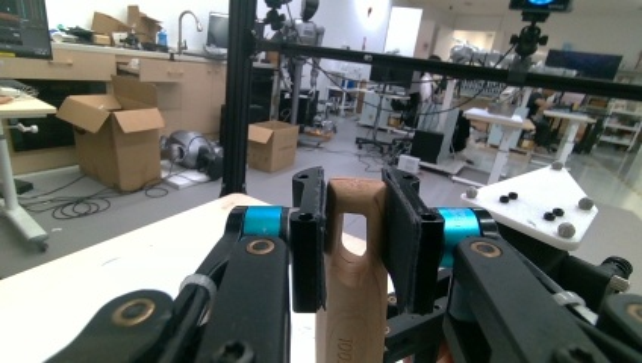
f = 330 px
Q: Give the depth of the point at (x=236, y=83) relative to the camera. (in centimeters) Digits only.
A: 136.0
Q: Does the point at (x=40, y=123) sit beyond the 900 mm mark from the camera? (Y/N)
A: Y
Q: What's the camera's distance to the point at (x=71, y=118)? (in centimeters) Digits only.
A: 198.3
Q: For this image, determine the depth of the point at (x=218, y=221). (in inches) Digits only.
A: 24.8
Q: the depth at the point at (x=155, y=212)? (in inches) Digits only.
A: 74.9
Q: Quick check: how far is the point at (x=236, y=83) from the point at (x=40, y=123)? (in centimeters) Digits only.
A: 164.4
